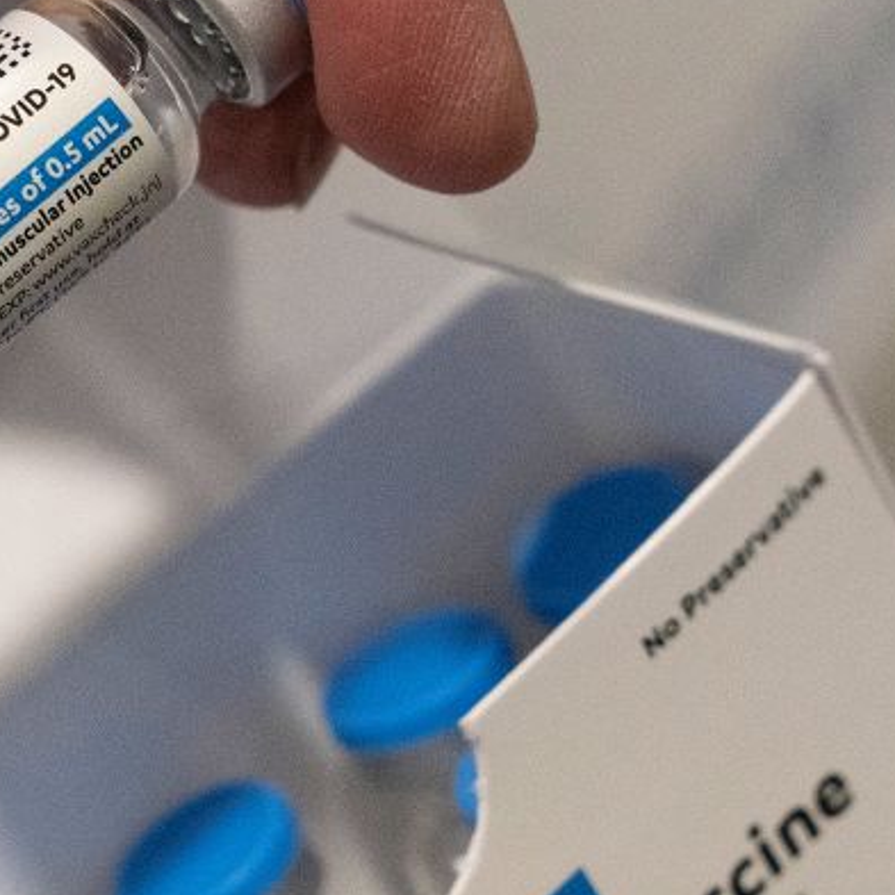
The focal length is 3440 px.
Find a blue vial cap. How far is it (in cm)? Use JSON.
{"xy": [417, 677], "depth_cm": 23.3}
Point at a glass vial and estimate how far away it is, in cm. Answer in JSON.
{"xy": [23, 165], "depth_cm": 19.7}
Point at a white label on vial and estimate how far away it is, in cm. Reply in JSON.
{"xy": [5, 178], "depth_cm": 19.6}
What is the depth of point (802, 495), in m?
0.213
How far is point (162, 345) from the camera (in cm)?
24.3
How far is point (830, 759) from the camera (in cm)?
21.9
